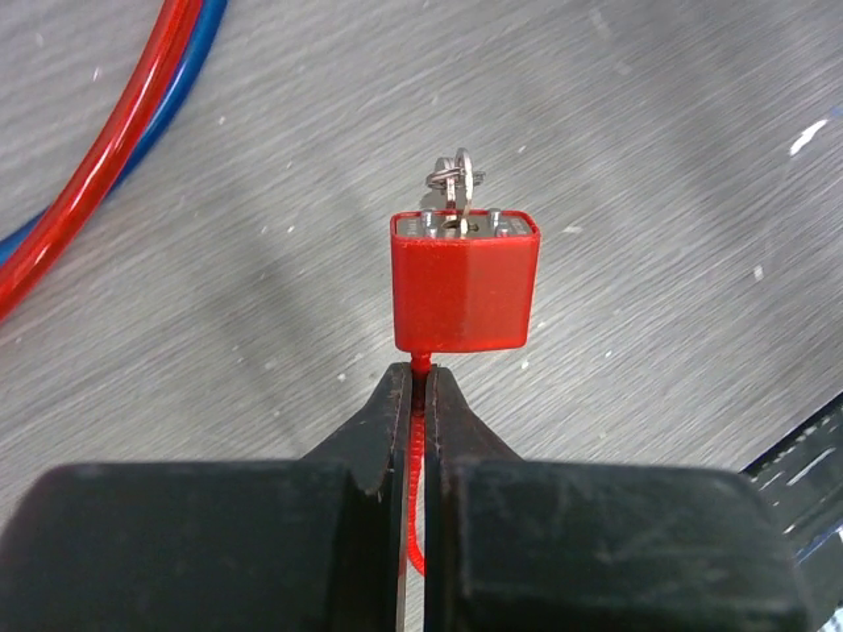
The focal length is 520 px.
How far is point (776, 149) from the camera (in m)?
0.31
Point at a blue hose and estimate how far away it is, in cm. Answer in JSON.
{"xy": [153, 132], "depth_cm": 22.2}
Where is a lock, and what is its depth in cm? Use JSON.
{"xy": [464, 263], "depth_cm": 11.4}
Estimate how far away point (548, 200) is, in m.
0.27
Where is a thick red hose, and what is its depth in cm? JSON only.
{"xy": [109, 152], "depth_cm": 20.4}
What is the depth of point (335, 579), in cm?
3.9
